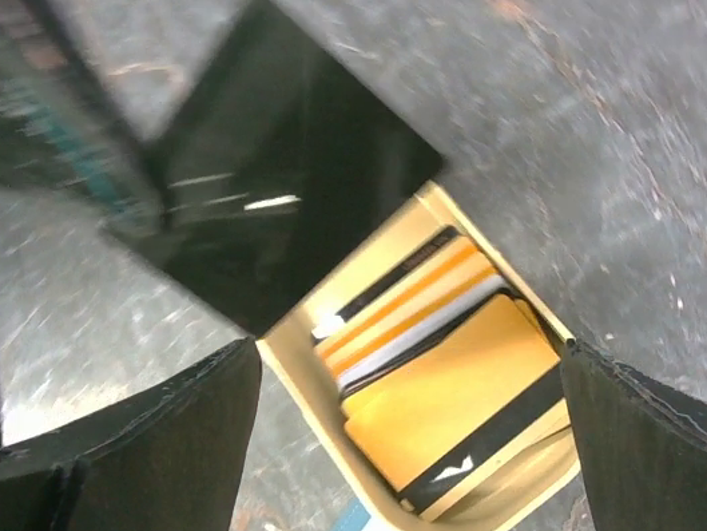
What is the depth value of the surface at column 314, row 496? 0.271m.
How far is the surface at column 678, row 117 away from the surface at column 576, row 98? 0.046m.
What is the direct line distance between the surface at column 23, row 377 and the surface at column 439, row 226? 0.250m.
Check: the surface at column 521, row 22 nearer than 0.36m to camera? Yes.
